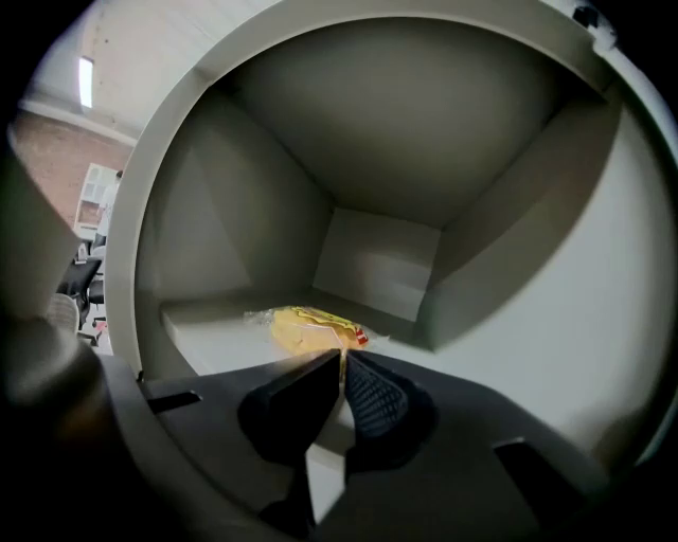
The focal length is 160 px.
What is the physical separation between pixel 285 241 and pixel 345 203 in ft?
0.628

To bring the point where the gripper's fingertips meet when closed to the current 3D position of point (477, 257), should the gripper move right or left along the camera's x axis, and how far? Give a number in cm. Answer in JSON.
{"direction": "right", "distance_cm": 16.7}

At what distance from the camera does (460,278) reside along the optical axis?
19.2 centimetres

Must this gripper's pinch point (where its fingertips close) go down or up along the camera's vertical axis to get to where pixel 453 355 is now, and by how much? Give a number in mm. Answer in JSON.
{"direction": "down", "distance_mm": 37}

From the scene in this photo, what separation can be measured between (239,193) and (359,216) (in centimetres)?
30.0

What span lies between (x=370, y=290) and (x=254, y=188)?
0.329 m

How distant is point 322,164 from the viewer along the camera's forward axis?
0.743ft

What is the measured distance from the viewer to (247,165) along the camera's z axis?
15.4 cm

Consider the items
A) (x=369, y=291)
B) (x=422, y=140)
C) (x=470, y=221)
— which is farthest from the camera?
(x=369, y=291)

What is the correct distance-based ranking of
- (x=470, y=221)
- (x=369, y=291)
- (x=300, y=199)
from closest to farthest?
(x=470, y=221), (x=300, y=199), (x=369, y=291)

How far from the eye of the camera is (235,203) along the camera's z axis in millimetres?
161

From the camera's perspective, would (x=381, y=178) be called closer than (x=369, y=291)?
Yes

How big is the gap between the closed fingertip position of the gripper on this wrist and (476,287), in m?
0.162

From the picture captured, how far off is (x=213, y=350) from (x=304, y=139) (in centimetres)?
24.9

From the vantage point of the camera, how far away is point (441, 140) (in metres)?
0.115

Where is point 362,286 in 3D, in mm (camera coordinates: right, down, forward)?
(52, 34, 408)

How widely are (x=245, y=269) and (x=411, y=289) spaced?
353 mm

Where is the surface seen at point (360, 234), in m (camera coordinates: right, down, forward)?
(0.046, -0.100, 0.404)

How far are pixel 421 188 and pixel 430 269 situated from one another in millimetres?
209

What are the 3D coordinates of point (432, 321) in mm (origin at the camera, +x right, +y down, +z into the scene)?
(157, 84, 251)

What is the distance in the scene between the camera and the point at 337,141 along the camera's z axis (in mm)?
163

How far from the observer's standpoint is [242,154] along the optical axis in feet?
0.464

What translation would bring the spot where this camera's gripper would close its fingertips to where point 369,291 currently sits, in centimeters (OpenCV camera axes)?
(7.5, -0.6, 29.7)

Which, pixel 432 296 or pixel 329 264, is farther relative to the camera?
pixel 329 264

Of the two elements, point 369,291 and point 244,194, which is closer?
point 244,194

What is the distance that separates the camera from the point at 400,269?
38.0cm

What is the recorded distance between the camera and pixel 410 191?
23.4cm
